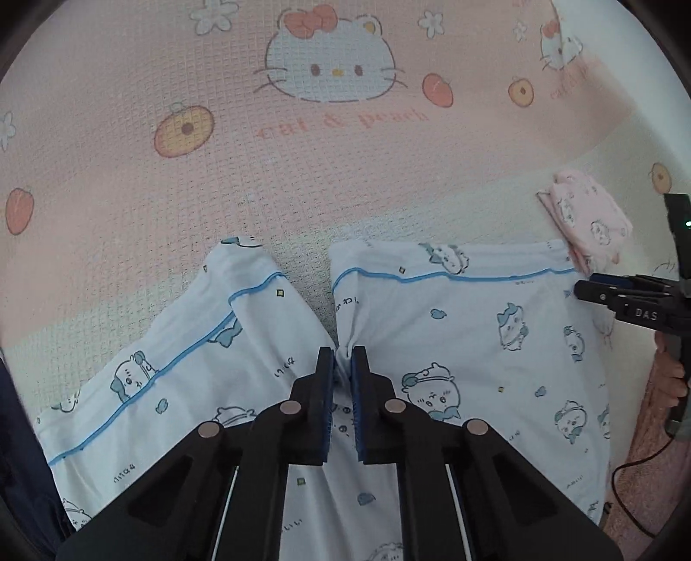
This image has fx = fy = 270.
Prompt: Depth ordering question: the spot at pixel x=540, y=333 in front of the spot at pixel x=485, y=414 relative to the camera?
Response: no

Prompt: Report the depth value at the spot at pixel x=178, y=234. Answer in centimeters. Write numbers in words.
Response: fifteen centimetres

Prompt: I need the depth offset of the spot at pixel x=463, y=197 relative to the spot at pixel x=267, y=272, please. Answer in centimeters. Write numbers in words.
Response: six centimetres

Prompt: In this image, is the spot at pixel x=160, y=106 over 7 centimetres away from the camera?
Response: yes

Prompt: Tell me how far into the scene the spot at pixel x=488, y=380 sits, measured from the camera. Answer in centimeters. Write numbers in words.
Response: thirteen centimetres

Prompt: how far apart the spot at pixel x=160, y=106 and the spot at pixel x=463, y=197
Answer in centimeters. Write numbers in words.
Response: twenty-nine centimetres

